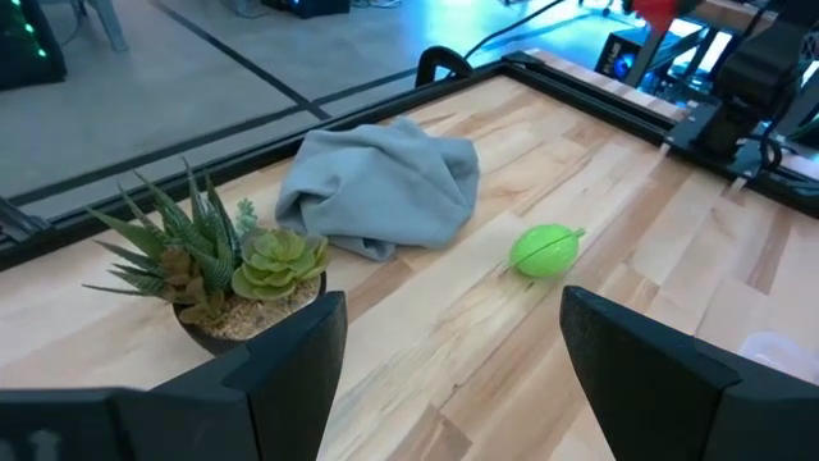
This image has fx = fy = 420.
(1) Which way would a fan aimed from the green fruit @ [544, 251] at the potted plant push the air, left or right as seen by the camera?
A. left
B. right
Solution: A. left
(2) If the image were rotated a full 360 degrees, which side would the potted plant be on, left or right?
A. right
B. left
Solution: B. left
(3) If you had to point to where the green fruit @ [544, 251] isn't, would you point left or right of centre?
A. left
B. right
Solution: A. left
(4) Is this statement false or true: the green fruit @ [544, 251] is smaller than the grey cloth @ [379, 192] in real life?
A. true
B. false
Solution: A. true
